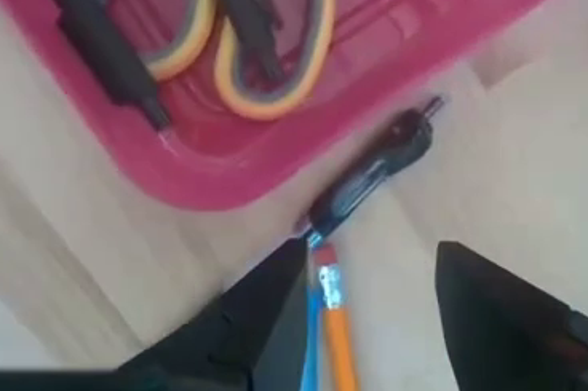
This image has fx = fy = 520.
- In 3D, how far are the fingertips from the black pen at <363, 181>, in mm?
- around 65mm
